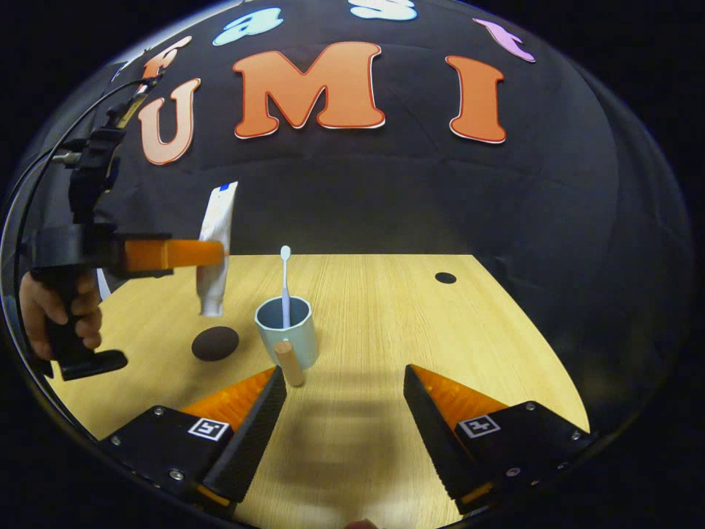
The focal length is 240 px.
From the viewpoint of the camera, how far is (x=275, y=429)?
20.0cm

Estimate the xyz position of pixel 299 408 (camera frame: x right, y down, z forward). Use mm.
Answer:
(-62, 202, 235)

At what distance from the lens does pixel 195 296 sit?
18.30 inches

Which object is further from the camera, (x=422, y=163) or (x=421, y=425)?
(x=422, y=163)

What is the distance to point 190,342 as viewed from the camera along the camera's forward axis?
1.068 feet

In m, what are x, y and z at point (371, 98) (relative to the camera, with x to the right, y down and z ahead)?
(0.048, -0.401, 0.379)

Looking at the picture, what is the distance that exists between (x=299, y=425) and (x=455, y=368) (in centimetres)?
22.8

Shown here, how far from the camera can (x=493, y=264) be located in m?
0.599

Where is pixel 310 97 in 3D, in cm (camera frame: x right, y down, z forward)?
(-8.4, -41.4, 38.1)

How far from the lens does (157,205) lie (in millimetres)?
550

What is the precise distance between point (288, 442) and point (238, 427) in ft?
0.632

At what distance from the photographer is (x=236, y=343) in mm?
339

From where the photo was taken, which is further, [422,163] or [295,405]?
[422,163]

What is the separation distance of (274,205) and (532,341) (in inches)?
25.99

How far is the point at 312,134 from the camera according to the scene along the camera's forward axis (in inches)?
17.29

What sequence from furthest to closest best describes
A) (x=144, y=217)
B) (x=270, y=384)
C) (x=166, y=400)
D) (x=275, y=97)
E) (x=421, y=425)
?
1. (x=144, y=217)
2. (x=275, y=97)
3. (x=166, y=400)
4. (x=270, y=384)
5. (x=421, y=425)

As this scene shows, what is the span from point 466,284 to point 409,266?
0.155 m

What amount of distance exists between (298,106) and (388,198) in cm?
32.3

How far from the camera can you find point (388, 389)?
263 millimetres

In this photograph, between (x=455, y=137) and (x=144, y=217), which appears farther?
(x=144, y=217)

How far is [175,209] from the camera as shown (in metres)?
0.562

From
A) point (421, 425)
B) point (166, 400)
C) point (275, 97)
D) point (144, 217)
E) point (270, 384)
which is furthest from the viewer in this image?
point (144, 217)

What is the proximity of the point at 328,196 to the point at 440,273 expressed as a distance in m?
0.339
